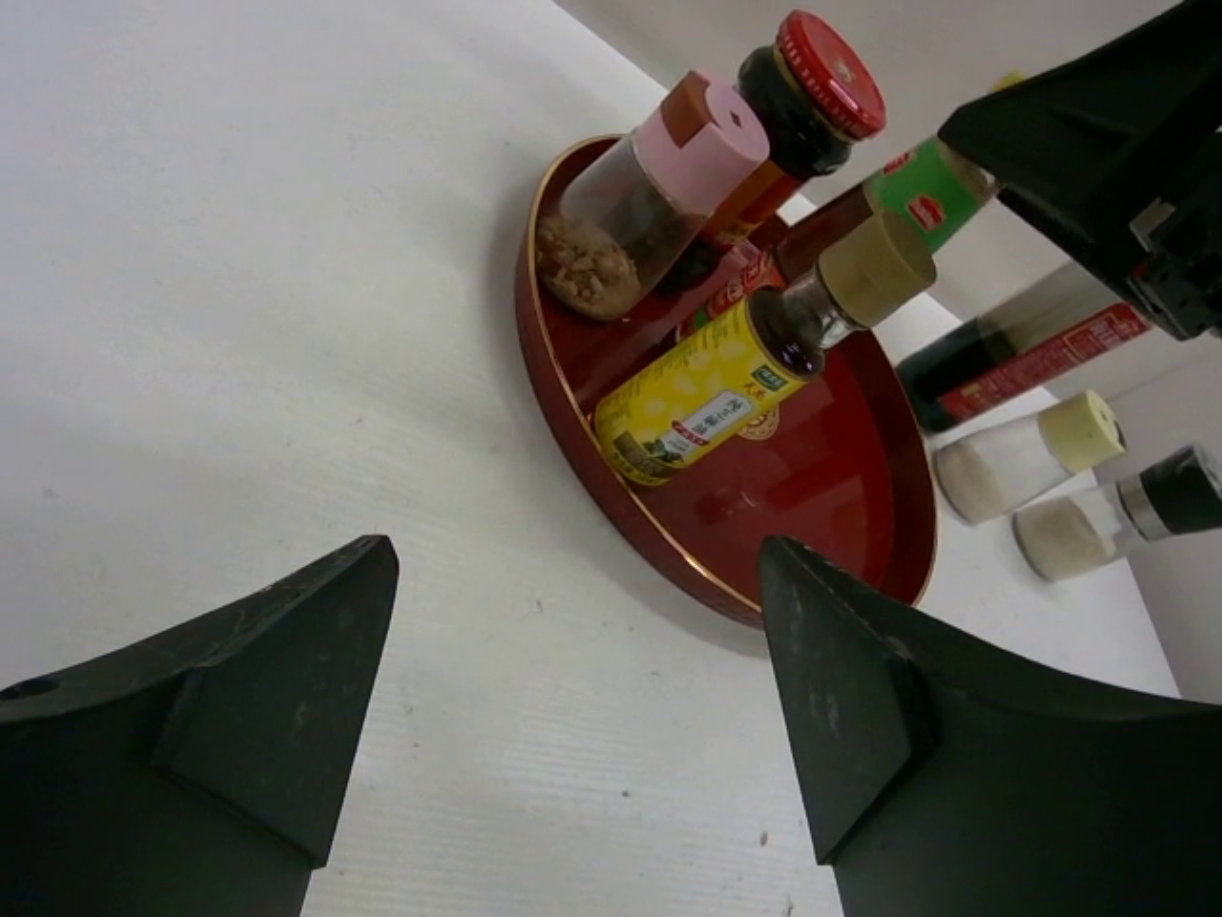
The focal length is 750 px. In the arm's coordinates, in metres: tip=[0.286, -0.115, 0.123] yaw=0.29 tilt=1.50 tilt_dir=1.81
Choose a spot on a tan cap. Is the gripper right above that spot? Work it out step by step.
Tan cap: pixel (879, 268)
Going straight down, the gripper lands at: (353, 692)
Gap right in the image ≈ 0.080 m
Gap up in the image ≈ 0.104 m
Image right, in the arm's axes = (cos(yaw), sin(yaw)) = (cos(0.29), sin(0.29)) = (0.958, 0.286)
Image up, in the arm's axes = (-sin(yaw), cos(yaw)) = (-0.286, 0.958)
Move = gap right × image right + gap up × image up = 0.080 × (0.958, 0.286) + 0.104 × (-0.286, 0.958) = (0.047, 0.123) m
Target = tip + move = (0.286, -0.115) + (0.047, 0.123) = (0.333, 0.008) m
Length of the move = √(0.047² + 0.123²) = 0.132 m
Lined up (within 0.02 m)? 0.132 ≥ 0.02, so no
